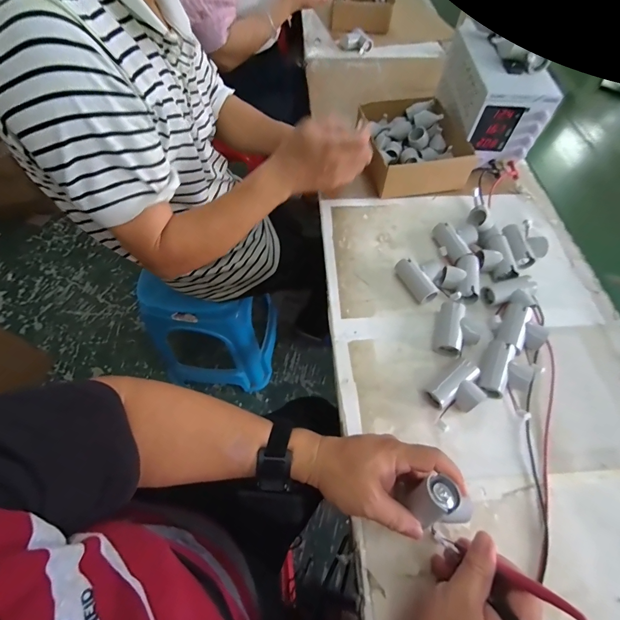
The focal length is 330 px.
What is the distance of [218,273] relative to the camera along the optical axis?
0.722 meters

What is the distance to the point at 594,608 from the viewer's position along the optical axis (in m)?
0.331

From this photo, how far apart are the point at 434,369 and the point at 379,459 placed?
0.596ft

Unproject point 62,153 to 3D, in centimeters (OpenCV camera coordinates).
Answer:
(-27.9, -17.6, 37.3)

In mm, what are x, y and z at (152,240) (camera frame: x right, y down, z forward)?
(-225, -100, 474)

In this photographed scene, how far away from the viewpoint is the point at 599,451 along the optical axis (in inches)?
16.11

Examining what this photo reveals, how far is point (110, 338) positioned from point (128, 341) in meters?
0.076

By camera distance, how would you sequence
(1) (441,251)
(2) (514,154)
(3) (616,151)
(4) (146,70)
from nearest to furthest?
(4) (146,70), (1) (441,251), (2) (514,154), (3) (616,151)

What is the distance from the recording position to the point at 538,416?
431mm

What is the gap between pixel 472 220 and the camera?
22.33 inches

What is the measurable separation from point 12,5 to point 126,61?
106mm

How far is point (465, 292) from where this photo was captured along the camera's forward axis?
1.655 feet

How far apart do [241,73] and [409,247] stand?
0.838 meters

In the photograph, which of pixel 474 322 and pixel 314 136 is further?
pixel 474 322

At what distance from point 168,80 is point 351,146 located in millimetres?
278

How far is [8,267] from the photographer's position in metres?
1.437

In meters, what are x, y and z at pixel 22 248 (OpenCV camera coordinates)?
(-1.304, -0.281, 1.504)

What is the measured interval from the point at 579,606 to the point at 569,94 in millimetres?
1389

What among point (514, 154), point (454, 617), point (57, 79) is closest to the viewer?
point (454, 617)

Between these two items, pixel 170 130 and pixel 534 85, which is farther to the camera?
pixel 534 85

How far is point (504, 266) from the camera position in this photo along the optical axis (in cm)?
52.1

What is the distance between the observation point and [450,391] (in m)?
0.419

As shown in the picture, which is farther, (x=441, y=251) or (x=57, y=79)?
(x=441, y=251)
